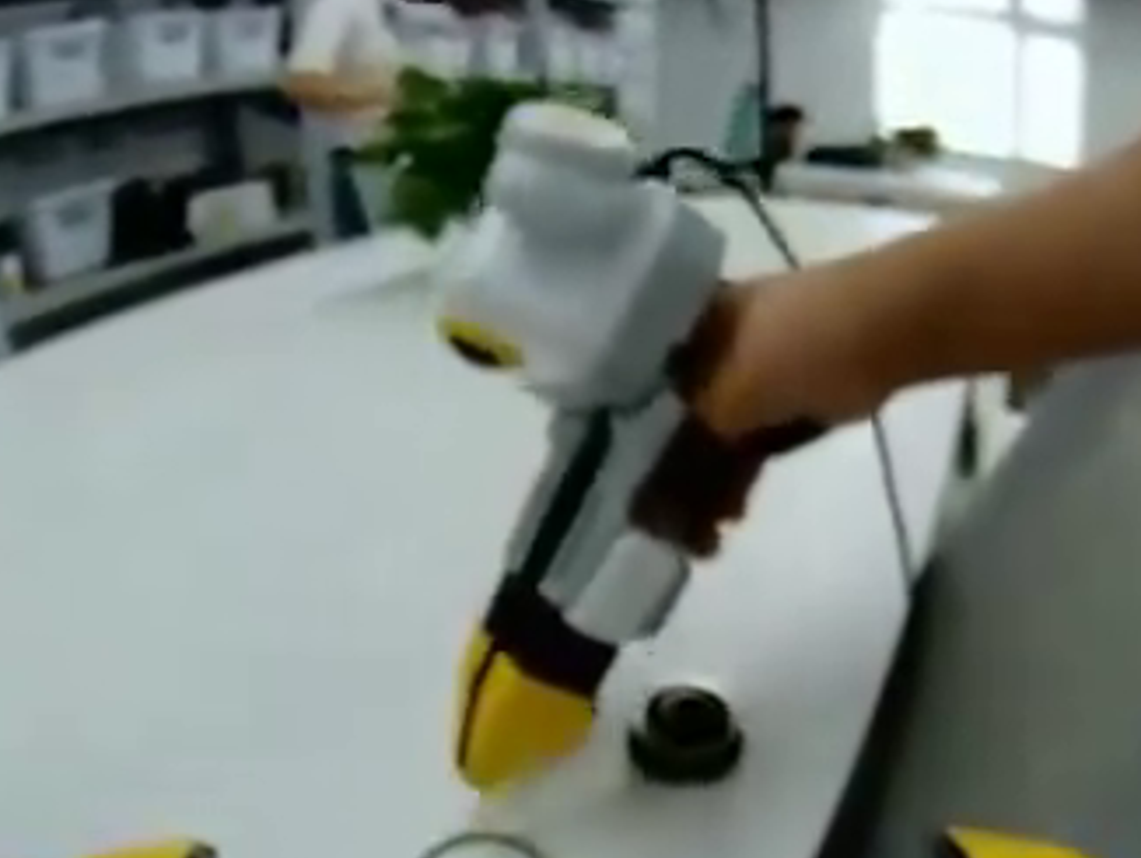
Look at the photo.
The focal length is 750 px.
The camera sees the dark wheel at a depth of 0.25 metres.
A gripper closing on the dark wheel needs an opening of about 0.04 metres.
